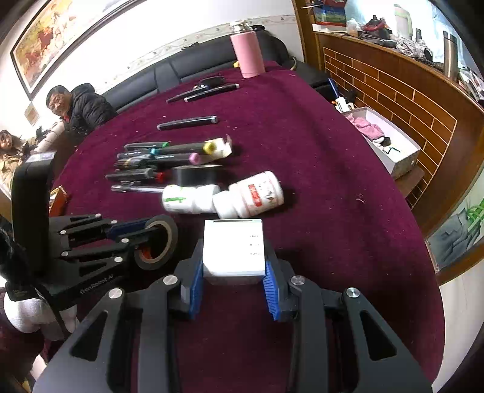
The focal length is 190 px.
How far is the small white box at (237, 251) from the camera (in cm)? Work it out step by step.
Real size: about 3.4 cm
Edges: (202, 252), (264, 251)
Size in the image = sqrt((264 - 202)^2 + (252 - 251)^2) = 62 px
Distance = focal length * real size / size in the image = 190 * 3.4 / 62 = 10.4 cm
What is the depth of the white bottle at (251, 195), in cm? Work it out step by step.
Real size: about 6.2 cm
Edges: (216, 210), (279, 185)
Size in the image = sqrt((279 - 216)^2 + (210 - 185)^2) = 68 px
Distance = focal length * real size / size in the image = 190 * 6.2 / 68 = 17.3 cm
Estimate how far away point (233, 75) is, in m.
0.478
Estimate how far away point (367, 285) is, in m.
0.109
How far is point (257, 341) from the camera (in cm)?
11.0
